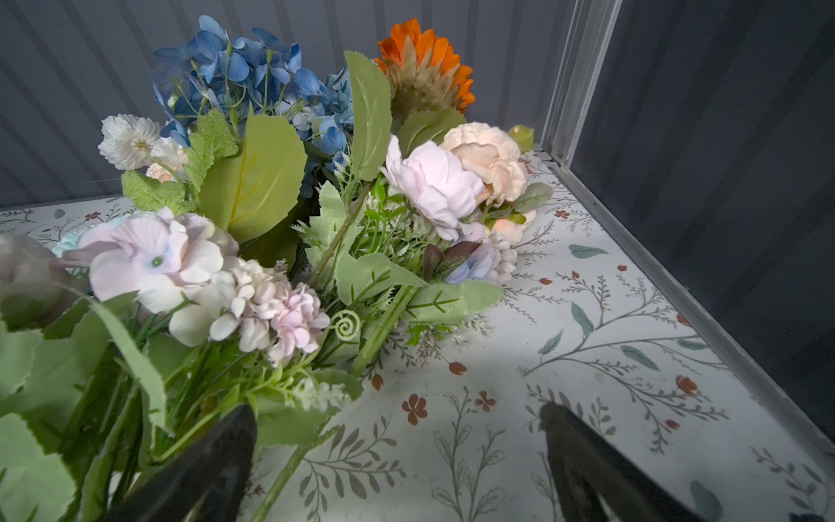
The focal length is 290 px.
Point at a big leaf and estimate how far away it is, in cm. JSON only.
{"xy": [369, 84], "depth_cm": 20.0}
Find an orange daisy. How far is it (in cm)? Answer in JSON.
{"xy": [430, 80], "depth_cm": 23.5}
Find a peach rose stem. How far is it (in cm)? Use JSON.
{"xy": [366, 185], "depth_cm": 20.4}
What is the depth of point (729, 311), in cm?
24.9
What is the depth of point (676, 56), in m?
0.274
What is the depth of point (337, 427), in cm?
17.8
